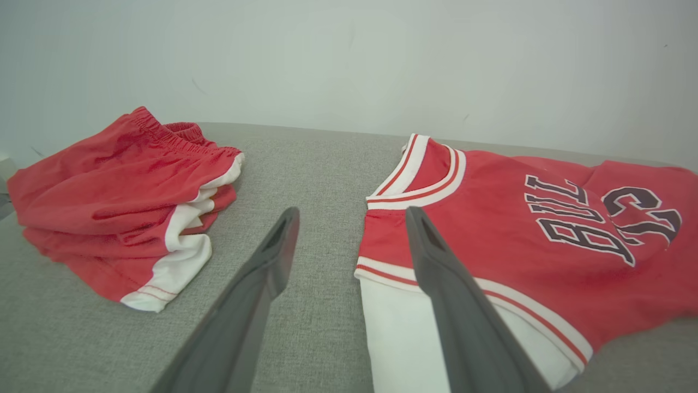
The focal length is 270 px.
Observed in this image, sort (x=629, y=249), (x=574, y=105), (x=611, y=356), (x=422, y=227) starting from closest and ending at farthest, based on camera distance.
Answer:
(x=422, y=227)
(x=611, y=356)
(x=629, y=249)
(x=574, y=105)

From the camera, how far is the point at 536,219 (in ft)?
0.72

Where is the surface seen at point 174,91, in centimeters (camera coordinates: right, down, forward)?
(-37.5, -25.0, 54.6)

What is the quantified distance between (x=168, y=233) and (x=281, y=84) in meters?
0.47

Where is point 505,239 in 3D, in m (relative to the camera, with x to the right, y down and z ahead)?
(0.126, 0.025, 0.210)

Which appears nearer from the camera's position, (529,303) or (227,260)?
(529,303)

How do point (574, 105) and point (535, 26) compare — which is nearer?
point (535, 26)

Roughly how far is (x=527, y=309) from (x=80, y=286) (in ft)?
1.00

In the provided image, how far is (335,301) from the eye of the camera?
0.589 ft

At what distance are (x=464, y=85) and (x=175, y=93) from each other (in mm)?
614

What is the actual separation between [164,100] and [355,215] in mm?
567

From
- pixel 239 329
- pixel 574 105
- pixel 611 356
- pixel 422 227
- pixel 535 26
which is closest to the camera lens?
pixel 239 329

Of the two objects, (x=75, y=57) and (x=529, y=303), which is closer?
(x=529, y=303)

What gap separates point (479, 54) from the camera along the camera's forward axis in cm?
51.2

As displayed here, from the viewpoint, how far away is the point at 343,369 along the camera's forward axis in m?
0.15

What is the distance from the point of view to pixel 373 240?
0.21 meters

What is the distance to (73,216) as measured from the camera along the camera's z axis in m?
0.16

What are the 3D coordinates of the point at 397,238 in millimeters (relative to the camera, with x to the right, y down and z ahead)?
(39, 24, 214)

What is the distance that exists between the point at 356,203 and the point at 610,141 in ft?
2.42

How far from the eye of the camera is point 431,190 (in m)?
0.25

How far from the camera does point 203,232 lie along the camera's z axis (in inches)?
8.54

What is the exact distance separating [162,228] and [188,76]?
0.51 m

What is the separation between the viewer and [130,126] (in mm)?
252
